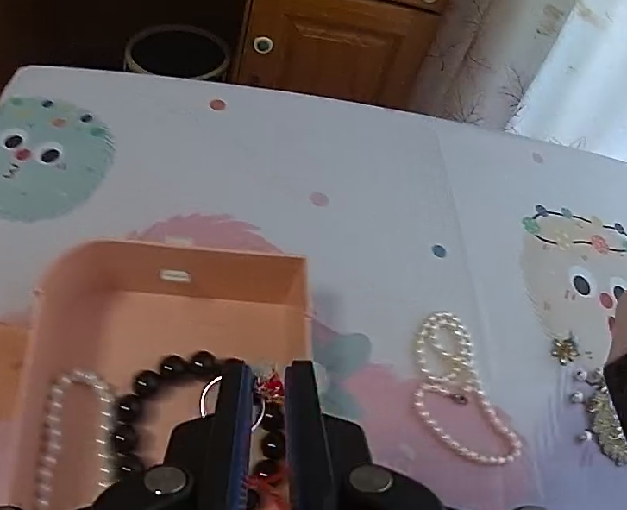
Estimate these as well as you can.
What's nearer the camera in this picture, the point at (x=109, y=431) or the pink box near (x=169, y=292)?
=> The point at (x=109, y=431)
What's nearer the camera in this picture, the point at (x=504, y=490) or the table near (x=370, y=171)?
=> The point at (x=504, y=490)
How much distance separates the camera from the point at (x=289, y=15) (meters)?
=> Roughly 0.847 meters
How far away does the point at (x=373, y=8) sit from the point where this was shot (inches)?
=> Roughly 33.3 inches
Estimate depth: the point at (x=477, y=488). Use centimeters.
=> Roughly 27.2 centimeters
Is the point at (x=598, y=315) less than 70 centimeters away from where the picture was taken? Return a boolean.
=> True
